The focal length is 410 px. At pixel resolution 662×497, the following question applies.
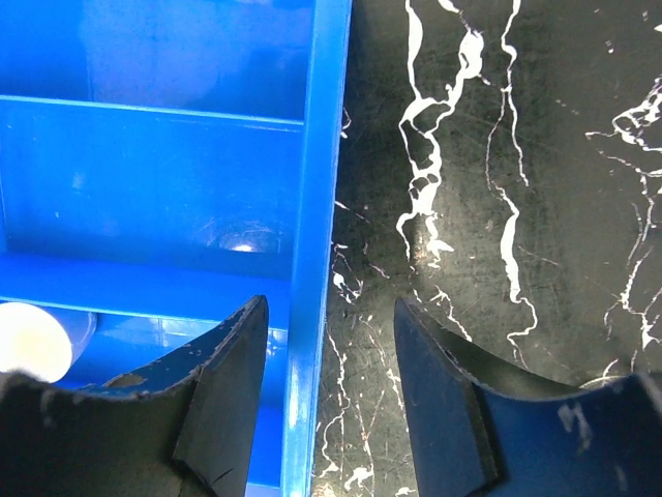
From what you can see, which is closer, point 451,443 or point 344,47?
point 451,443

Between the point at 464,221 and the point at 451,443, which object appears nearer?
the point at 451,443

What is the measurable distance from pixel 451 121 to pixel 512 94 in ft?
0.102

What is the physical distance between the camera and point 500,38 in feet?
0.623

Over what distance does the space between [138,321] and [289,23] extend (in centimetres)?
18.3

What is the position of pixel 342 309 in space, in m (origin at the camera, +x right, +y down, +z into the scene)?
(0.004, 0.032, 0.230)

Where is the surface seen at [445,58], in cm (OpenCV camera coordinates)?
(5.3, -9.4, 19.4)

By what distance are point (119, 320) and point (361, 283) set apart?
144 mm

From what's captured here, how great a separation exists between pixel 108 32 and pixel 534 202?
0.760ft

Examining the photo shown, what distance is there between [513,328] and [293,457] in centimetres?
14.0

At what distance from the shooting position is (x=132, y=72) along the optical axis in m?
0.204

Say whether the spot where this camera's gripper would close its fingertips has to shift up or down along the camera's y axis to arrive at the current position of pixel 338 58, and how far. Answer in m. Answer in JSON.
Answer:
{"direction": "up", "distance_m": 0.077}

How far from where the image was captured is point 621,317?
21.9 cm

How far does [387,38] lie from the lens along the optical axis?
7.62 inches

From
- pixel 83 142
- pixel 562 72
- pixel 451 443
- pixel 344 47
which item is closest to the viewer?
pixel 451 443

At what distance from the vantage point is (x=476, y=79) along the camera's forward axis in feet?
0.640

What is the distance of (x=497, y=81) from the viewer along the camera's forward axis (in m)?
0.195

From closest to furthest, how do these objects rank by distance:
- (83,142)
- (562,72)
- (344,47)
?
(344,47) < (562,72) < (83,142)

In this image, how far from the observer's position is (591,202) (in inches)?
8.07

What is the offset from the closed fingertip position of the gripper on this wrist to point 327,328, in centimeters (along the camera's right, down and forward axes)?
(-0.3, 2.4, 8.5)

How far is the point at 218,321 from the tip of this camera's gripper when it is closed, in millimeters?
52

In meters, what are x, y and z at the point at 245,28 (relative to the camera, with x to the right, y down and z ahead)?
(-0.044, -0.109, 0.196)

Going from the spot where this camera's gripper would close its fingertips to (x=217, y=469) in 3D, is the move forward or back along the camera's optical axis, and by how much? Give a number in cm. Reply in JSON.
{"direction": "back", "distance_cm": 6.5}

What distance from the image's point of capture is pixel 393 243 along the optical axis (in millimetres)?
219

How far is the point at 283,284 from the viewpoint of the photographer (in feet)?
0.724

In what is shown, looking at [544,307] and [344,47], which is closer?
[344,47]

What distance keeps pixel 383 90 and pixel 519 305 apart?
136mm
